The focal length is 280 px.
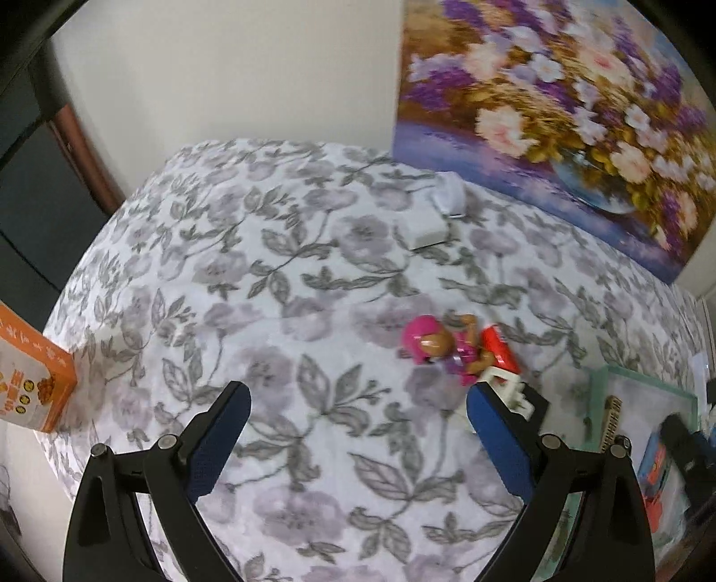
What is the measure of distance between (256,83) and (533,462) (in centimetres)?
58.7

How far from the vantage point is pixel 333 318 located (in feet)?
0.797

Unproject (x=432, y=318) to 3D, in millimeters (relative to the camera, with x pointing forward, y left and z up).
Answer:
(215, -61, -9)

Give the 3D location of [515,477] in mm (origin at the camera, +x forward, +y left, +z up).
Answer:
(63, -50, -54)

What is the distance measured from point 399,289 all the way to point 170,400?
0.843ft

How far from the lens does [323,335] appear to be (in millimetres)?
244

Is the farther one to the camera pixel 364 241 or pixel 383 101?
pixel 383 101

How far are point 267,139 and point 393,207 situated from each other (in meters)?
0.312

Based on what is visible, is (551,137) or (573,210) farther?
(573,210)

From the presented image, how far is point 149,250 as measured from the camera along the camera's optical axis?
31.2cm

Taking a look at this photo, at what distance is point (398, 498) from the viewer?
0.587 ft

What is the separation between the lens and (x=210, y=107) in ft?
1.337

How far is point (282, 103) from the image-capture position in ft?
1.225

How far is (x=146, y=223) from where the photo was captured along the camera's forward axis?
0.344 m

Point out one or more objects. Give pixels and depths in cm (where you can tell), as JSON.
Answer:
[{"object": "small white box", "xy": [423, 233], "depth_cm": 27.3}, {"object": "flower painting", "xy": [560, 112]}, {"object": "orange box", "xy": [31, 372]}]

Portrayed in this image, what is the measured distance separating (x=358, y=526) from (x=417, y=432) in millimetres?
95

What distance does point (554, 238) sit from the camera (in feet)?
0.975
